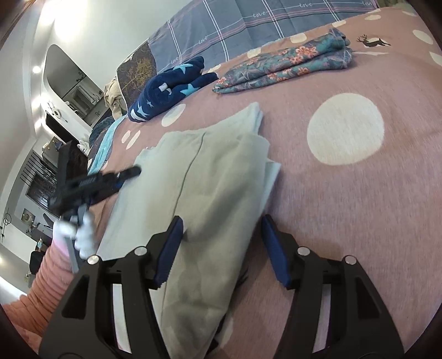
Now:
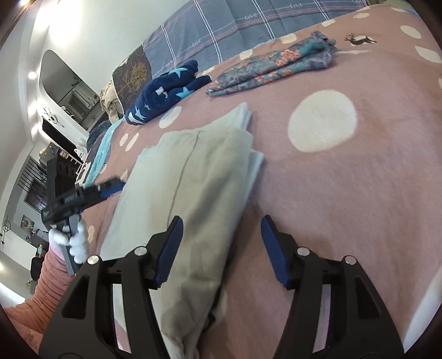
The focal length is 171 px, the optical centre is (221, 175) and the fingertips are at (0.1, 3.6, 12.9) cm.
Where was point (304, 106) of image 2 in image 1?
[324, 109]
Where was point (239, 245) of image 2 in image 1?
[253, 269]
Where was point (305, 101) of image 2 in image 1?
[325, 103]
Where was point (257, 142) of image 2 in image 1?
[271, 148]
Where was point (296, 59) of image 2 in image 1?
[313, 57]
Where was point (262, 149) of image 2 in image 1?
[277, 156]
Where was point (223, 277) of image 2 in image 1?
[232, 299]
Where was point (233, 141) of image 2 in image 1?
[246, 148]
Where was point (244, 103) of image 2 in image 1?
[256, 103]
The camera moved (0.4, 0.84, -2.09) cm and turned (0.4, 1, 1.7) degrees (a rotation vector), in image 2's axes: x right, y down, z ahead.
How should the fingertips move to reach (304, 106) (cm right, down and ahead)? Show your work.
Match in image 1: (324, 109)
Lens distortion: too large to triangulate
Depth by eye ≈ 14.1 cm
Right of the camera ≈ 8.0 cm
Down from the camera ≈ -6.7 cm
Offset = (right, down, depth) - fingertips = (8.0, -6.7, 14.1) - (0.1, 3.6, 12.9) = (7.9, -10.3, 1.2) cm
Between the fingers? no
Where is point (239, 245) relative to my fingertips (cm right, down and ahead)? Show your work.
Match in image 1: (253, 269)
Lens distortion: too large to triangulate
Depth by eye ≈ 11.9 cm
Right of the camera ≈ 1.4 cm
Down from the camera ≈ 5.2 cm
Offset = (right, down, depth) - fingertips = (1.4, 5.2, 11.9) - (0.1, 3.6, 12.9) = (1.3, 1.6, -1.0) cm
Between the fingers? maybe
